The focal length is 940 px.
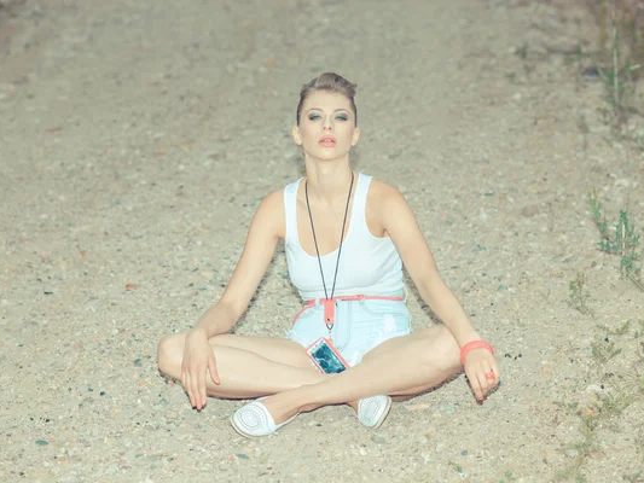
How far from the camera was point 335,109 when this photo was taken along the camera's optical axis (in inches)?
155

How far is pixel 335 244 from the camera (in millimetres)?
4039

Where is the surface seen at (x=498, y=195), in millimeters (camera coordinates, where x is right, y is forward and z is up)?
(1107, 5901, 292)

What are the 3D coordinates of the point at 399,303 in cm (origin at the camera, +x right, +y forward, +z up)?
(34, 415, -28)

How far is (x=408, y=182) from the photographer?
6.13 metres

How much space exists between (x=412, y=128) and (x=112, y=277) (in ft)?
8.40

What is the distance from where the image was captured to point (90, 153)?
269 inches

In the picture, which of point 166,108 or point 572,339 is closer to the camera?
point 572,339

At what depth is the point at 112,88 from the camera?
25.6 ft

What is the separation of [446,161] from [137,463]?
3302 mm

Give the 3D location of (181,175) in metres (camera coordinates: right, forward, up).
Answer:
(-0.96, 6.44, 0.45)

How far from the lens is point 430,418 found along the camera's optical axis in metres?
4.06

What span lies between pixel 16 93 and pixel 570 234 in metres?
4.89

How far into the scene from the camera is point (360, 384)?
3826 mm

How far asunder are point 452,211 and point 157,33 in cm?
419

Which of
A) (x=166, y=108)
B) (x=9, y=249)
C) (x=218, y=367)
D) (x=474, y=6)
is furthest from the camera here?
(x=474, y=6)

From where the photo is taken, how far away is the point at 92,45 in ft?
28.4

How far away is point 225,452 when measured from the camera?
3.89 meters

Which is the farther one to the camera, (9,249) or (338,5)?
(338,5)

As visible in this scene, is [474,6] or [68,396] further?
[474,6]

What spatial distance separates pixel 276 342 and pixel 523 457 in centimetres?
115

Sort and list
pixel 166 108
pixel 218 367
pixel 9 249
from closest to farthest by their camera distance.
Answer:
pixel 218 367 → pixel 9 249 → pixel 166 108

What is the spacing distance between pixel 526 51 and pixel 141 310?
413 centimetres
